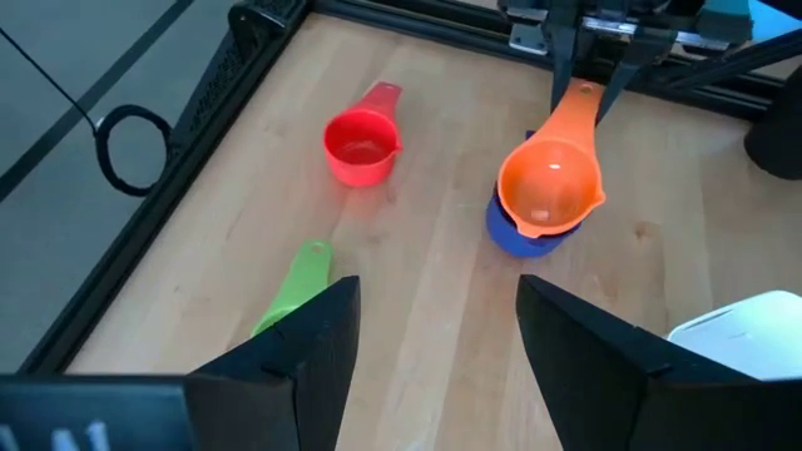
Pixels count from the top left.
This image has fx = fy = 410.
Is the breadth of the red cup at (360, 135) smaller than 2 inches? no
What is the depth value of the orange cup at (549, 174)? approx. 34.2 centimeters
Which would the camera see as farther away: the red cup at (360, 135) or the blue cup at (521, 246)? the red cup
